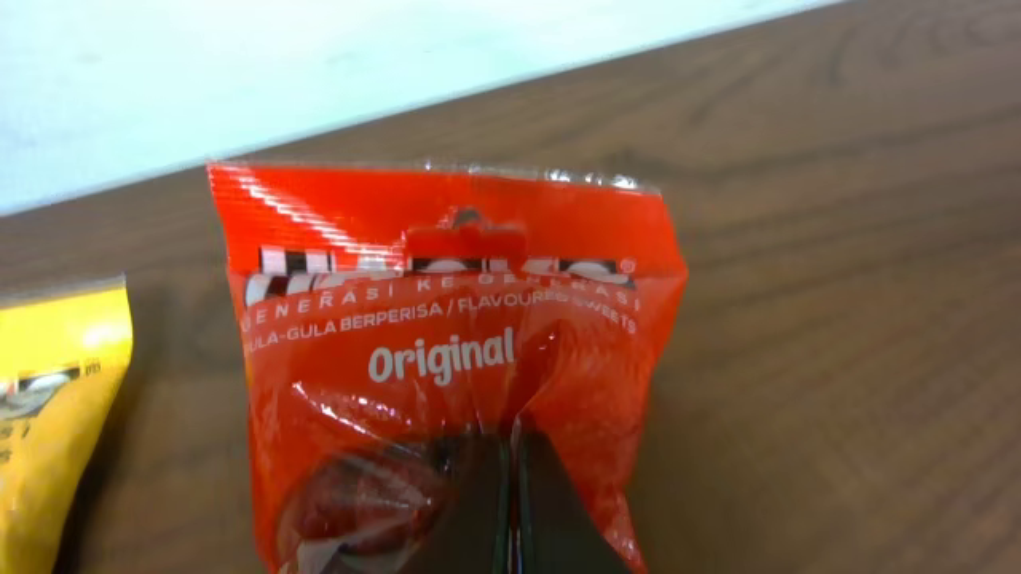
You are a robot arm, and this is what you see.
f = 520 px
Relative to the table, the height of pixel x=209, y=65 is 1.0 in.
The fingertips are 1.5 in off the table.
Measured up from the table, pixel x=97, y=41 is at 1.6 in.
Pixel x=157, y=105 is 0.7 in above the table.
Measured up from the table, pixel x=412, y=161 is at 0.0 in.
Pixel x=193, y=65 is 1.1 in above the table.
